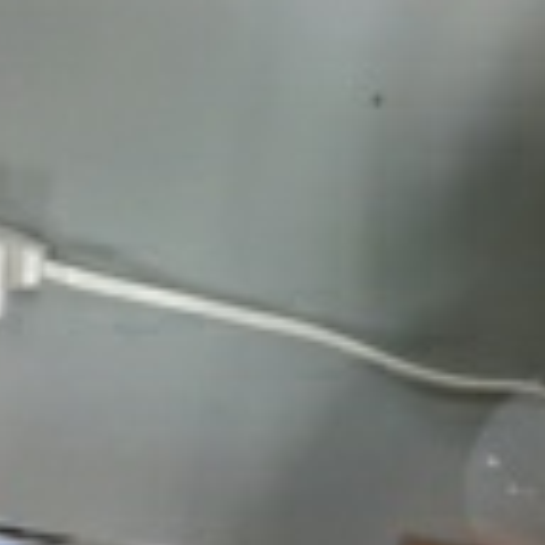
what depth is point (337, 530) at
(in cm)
40.2 cm

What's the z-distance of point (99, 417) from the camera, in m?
0.381 m

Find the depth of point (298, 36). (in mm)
320 mm

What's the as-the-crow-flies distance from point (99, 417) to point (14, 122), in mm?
132 mm

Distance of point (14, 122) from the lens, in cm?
33.2 cm

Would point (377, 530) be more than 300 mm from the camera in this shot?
yes

